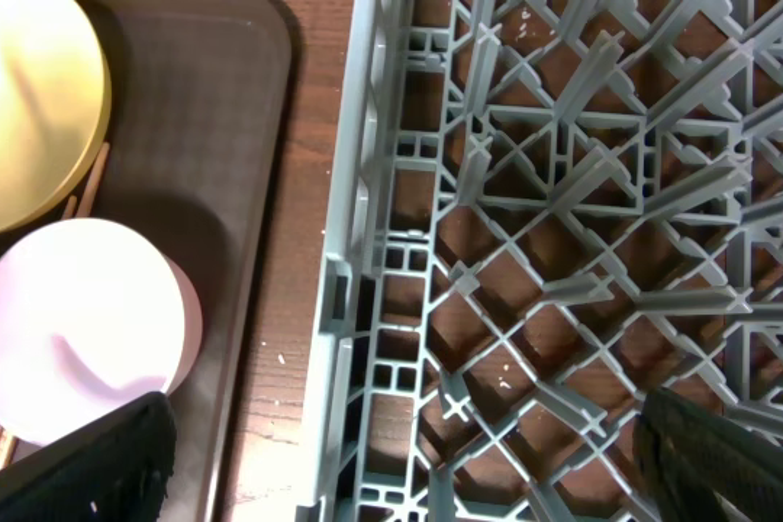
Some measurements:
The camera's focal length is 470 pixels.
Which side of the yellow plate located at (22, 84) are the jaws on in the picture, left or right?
right

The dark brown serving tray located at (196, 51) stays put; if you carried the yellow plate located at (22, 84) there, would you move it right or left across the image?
right

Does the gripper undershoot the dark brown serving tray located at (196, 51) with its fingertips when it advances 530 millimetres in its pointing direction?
no

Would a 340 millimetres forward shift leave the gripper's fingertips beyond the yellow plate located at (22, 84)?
yes

